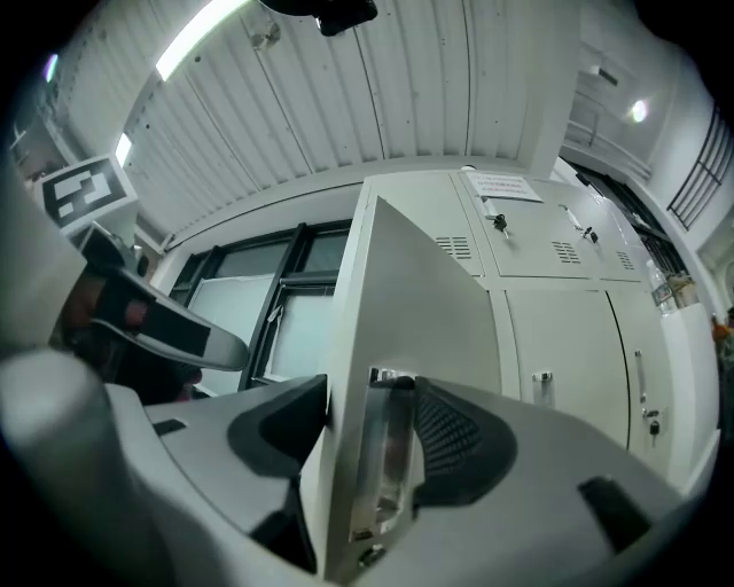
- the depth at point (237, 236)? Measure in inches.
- Looks like 76.4 inches.
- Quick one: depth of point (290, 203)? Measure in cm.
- It's roughly 150.4 centimetres from the lens.
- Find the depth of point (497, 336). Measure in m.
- Close to 0.235 metres.
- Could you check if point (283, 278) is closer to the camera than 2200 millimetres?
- yes
